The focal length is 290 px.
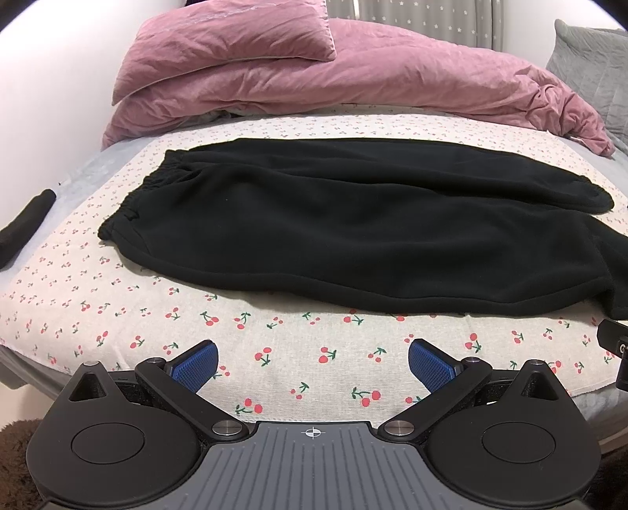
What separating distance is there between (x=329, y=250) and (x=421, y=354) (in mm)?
154

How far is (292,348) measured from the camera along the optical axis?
21.5cm

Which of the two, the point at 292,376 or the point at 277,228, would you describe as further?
the point at 277,228

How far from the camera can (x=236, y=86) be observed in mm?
638

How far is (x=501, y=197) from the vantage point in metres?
0.341

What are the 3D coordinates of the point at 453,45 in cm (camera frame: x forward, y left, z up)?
(64.8, -44.0, 72.1)

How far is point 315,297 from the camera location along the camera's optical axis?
0.243 metres

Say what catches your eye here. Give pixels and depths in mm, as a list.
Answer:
- pink pillow [235, 35]: 558 mm

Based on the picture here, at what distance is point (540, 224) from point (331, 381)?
0.319 m

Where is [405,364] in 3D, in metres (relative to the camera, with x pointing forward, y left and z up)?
(0.195, -0.064, -0.067)

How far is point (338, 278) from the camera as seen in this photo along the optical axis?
247 mm

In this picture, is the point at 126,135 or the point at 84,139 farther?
the point at 84,139

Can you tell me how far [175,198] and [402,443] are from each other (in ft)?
1.236

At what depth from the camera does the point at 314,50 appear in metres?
0.601

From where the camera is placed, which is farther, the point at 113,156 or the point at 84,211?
the point at 113,156

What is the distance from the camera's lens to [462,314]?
0.739 ft

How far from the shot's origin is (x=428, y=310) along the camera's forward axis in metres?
0.230

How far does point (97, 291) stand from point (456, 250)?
0.393 meters
